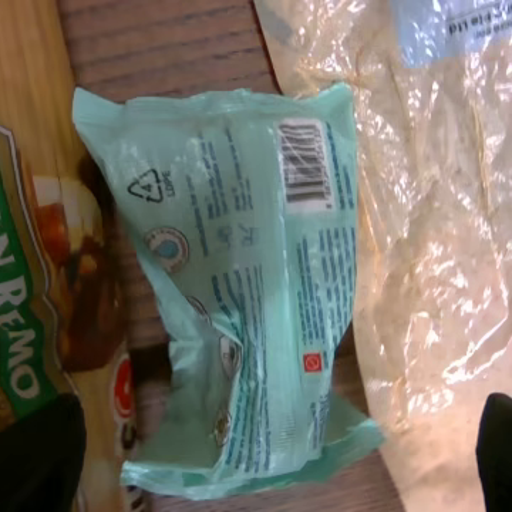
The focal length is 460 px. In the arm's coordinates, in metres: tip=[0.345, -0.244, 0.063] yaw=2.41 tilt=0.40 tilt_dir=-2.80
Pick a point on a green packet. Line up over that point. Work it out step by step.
Green packet: at (226, 164)
Where the gripper would land: (246, 365)
Gap right in the image ~ -0.005 m
Gap up in the image ~ 0.056 m
Image right, in the arm's axes = (cos(yaw), sin(yaw)) = (cos(2.41), sin(2.41)) = (-0.744, 0.668)
Image up, in the arm's axes = (-sin(yaw), cos(yaw)) = (-0.668, -0.744)
Move = gap right * image right + gap up * image up = -0.005 * (-0.744, 0.668) + 0.056 * (-0.668, -0.744) = (-0.034, -0.045) m
New position = tip + move = (0.345, -0.244) + (-0.034, -0.045) = (0.311, -0.289) m
Distance to move = sqrt((-0.034)**2 + (-0.045)**2) = 0.056 m
Lined up before the move (within 0.02 m)? 0.056 >= 0.02, so no
